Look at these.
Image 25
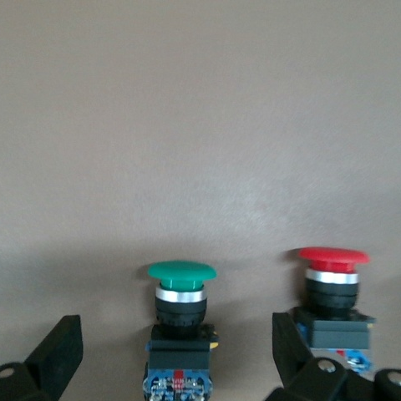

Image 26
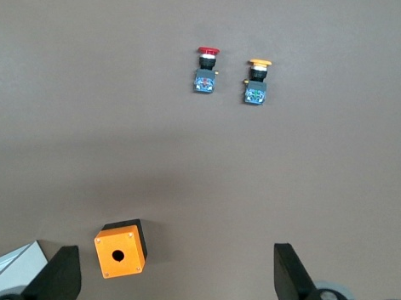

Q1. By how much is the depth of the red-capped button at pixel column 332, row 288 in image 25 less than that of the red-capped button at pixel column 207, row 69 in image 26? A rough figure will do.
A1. 0.40 m.

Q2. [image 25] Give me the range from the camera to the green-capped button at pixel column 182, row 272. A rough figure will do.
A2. ~0.17 m.

